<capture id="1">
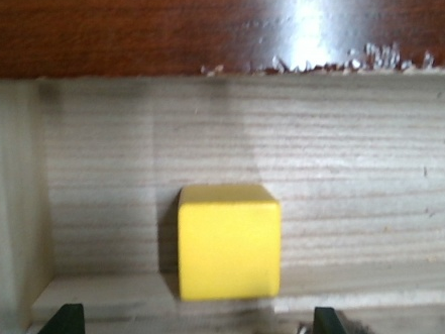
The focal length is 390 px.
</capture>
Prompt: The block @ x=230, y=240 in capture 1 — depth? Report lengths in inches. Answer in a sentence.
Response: The camera depth at the block @ x=230, y=240 in capture 1 is 7.2 in.

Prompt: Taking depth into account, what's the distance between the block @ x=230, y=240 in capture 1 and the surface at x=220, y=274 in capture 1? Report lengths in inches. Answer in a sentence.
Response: The vector from the block @ x=230, y=240 in capture 1 to the surface at x=220, y=274 in capture 1 has a length of 0.7 in.

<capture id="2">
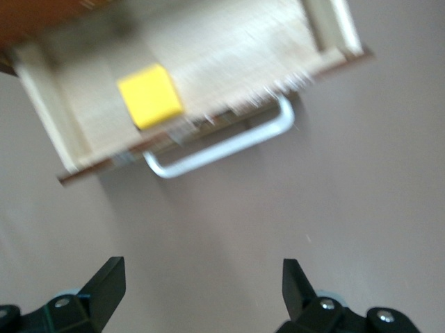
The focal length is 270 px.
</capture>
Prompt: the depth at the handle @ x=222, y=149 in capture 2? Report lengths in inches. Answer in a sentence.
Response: In camera coordinates, the handle @ x=222, y=149 in capture 2 has a depth of 11.3 in.

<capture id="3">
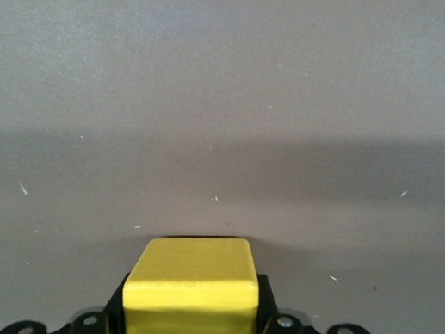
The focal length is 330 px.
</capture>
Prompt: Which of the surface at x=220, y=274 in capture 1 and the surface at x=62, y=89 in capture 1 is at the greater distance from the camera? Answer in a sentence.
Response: As for the surface at x=220, y=274 in capture 1 and the surface at x=62, y=89 in capture 1, the farther away is the surface at x=62, y=89 in capture 1.

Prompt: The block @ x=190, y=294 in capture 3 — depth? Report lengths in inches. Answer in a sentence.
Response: In camera coordinates, the block @ x=190, y=294 in capture 3 has a depth of 4.8 in.

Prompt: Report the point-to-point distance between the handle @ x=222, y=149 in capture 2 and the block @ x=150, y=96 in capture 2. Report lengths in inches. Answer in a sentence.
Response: A straight line from the handle @ x=222, y=149 in capture 2 to the block @ x=150, y=96 in capture 2 would be 3.6 in long.

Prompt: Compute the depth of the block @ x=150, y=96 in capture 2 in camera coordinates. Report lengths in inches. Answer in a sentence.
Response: The estimated depth of the block @ x=150, y=96 in capture 2 from the camera is 10.4 in.

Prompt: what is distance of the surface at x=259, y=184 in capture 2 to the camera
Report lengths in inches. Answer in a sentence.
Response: The distance from the camera to the surface at x=259, y=184 in capture 2 is 17.7 in.

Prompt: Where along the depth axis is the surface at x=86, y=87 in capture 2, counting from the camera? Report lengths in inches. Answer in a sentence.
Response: The surface at x=86, y=87 in capture 2 appears at a camera distance of 12.2 in.

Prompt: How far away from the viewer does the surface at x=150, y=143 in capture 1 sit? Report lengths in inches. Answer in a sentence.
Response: From where the picture was taken, the surface at x=150, y=143 in capture 1 is about 8.7 in away.

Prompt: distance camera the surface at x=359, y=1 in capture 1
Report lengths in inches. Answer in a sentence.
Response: The depth of the surface at x=359, y=1 in capture 1 is 5.4 in.

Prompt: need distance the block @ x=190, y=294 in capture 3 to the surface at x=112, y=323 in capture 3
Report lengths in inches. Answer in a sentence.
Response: As the crow flies, the block @ x=190, y=294 in capture 3 to the surface at x=112, y=323 in capture 3 is 1.2 in.

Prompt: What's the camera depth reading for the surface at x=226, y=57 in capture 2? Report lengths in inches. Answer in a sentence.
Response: The surface at x=226, y=57 in capture 2 has a depth from the camera of 12.0 in.

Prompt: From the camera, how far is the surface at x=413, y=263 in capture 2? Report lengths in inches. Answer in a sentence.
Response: Seen from the camera, the surface at x=413, y=263 in capture 2 lies at a depth of 18.0 in.

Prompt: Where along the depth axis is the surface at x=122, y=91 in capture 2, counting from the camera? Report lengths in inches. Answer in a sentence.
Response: The estimated depth of the surface at x=122, y=91 in capture 2 from the camera is 10.4 in.

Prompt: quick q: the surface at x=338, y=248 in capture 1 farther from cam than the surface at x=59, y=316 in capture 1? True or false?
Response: True.

